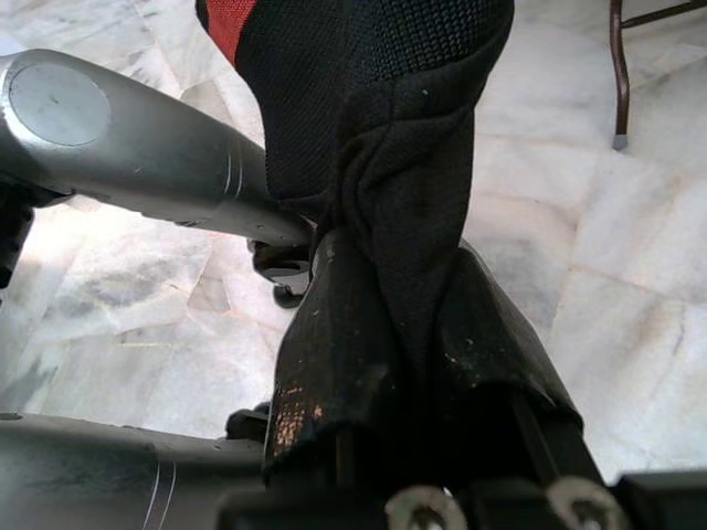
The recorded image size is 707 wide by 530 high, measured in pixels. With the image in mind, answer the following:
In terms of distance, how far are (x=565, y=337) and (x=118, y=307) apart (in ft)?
2.90

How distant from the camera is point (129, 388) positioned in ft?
2.86

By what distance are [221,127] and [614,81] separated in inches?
35.80

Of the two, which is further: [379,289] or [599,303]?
[599,303]

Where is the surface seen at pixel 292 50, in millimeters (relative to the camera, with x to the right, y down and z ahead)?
(-15, -48, 102)

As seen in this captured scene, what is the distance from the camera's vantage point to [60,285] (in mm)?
990

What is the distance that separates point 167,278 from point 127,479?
0.75 m

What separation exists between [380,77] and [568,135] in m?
0.97

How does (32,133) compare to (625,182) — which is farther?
(625,182)

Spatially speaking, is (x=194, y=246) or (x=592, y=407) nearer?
(x=592, y=407)

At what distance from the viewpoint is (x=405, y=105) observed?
0.215 ft

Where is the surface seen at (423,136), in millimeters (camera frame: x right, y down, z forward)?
(10, -18, 66)

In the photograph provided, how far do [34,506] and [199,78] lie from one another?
3.588ft

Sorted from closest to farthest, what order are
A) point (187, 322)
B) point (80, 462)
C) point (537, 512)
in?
1. point (537, 512)
2. point (80, 462)
3. point (187, 322)

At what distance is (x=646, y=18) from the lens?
2.742 ft

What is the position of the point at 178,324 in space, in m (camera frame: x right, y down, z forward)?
(-0.362, 0.133, 0.901)

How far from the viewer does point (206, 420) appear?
0.82 metres

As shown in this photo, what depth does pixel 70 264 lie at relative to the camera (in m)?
1.01

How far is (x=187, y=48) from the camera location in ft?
3.83

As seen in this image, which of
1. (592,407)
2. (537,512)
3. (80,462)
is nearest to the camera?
(537,512)

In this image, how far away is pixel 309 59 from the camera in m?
0.10

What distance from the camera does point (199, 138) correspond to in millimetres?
318
